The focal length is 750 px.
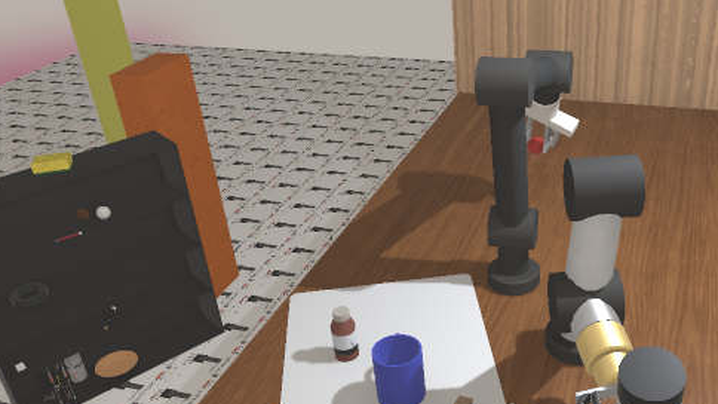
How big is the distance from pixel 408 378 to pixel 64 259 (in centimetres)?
190.5

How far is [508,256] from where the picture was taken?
1.475 metres

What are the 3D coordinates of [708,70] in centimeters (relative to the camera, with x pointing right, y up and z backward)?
(105.4, 40.2, -217.0)

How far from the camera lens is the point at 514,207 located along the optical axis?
140.3 centimetres

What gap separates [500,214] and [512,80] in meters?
0.301

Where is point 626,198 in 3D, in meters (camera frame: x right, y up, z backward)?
(0.372, 0.006, -1.011)

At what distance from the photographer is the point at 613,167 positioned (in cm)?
102.0

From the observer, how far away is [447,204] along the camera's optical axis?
1863 millimetres

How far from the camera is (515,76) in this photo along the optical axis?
122.9 cm

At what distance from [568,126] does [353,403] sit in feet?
2.430

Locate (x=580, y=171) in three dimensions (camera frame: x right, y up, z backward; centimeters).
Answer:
(30.8, 4.4, -102.2)

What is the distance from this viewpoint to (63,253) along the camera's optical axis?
2778 mm

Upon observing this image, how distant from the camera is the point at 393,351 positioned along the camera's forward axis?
4.229ft

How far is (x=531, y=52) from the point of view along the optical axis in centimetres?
148.5

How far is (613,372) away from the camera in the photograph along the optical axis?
96.5cm
